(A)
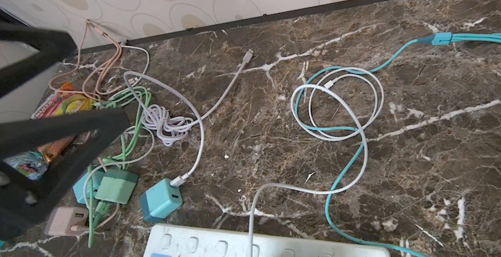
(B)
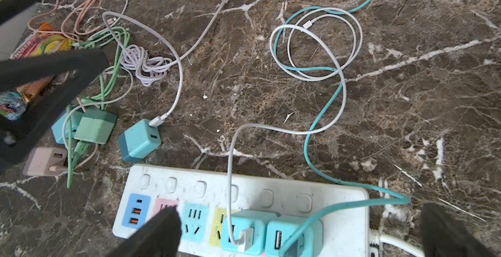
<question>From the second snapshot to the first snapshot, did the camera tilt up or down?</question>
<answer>Up</answer>
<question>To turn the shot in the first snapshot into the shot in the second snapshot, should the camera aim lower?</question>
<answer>Yes</answer>
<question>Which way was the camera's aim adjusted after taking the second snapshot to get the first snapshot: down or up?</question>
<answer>Up</answer>
